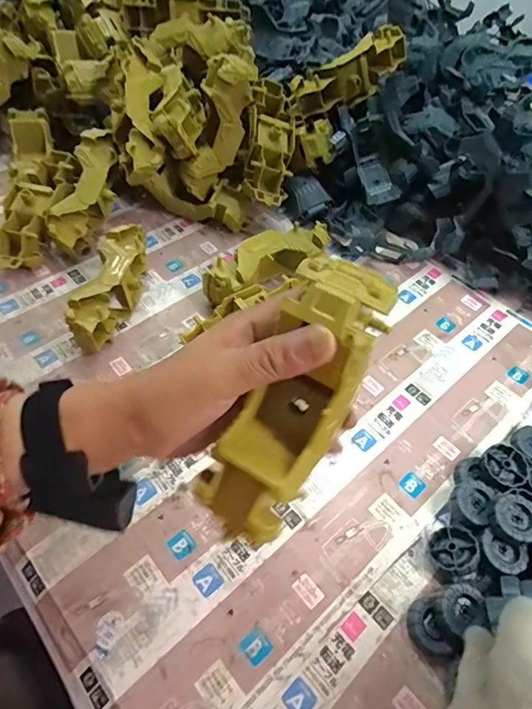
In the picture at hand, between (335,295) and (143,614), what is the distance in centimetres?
29.0

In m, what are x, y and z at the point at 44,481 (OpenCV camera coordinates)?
(-0.142, 0.082, 0.291)

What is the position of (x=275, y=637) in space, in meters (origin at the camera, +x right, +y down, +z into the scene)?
(0.007, 0.214, 0.344)

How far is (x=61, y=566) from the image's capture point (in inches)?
14.48

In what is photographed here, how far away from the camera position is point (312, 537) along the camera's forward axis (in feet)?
1.276

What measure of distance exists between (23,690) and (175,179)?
579 mm

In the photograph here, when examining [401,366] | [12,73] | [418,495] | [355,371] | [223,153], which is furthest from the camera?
[12,73]

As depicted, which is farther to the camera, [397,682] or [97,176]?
[97,176]

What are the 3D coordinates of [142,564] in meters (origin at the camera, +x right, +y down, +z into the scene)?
(-0.101, 0.171, 0.370)

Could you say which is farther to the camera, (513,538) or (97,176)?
(97,176)

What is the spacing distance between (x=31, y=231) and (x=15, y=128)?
0.738ft

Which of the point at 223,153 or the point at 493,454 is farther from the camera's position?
the point at 223,153

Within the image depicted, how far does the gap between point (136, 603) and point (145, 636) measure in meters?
0.025

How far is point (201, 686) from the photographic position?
325 millimetres

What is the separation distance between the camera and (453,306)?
0.560 m

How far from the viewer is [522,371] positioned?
503 millimetres

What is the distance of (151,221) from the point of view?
640 millimetres

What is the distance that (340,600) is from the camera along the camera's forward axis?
1.184ft

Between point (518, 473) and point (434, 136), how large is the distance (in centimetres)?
43.8

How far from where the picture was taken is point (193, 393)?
23.6 centimetres

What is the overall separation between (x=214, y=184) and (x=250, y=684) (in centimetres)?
53.7

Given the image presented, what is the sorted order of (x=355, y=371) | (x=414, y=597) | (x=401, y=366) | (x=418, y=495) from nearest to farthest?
(x=355, y=371) < (x=414, y=597) < (x=418, y=495) < (x=401, y=366)

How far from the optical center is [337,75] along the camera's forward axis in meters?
0.591
